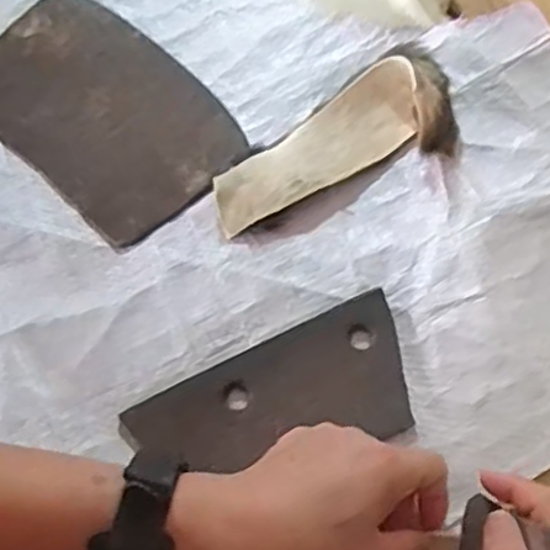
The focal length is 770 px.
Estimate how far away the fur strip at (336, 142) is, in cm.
51.0
